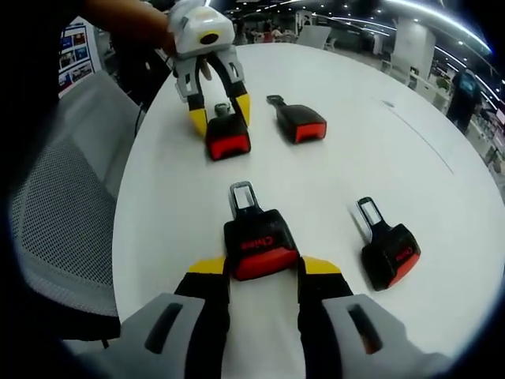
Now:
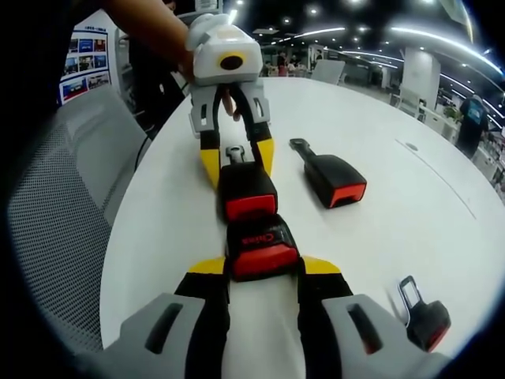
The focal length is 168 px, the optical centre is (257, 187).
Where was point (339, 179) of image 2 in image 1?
[302, 119]
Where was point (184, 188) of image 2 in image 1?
[176, 142]
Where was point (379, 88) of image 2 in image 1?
[370, 54]
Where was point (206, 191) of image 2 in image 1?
[196, 142]
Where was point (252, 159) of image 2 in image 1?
[233, 112]
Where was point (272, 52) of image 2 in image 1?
[258, 19]
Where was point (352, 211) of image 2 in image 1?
[315, 146]
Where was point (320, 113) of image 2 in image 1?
[300, 73]
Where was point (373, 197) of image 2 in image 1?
[340, 138]
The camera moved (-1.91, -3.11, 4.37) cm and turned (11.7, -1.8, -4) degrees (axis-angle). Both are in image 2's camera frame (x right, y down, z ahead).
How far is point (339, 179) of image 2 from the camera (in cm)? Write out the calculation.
In image 1: (302, 119)
Lens distortion: too large to triangulate
Depth ≈ 16.3 cm
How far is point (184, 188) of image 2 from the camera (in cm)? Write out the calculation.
In image 1: (176, 142)
Lens distortion: too large to triangulate
Depth ≈ 21.0 cm
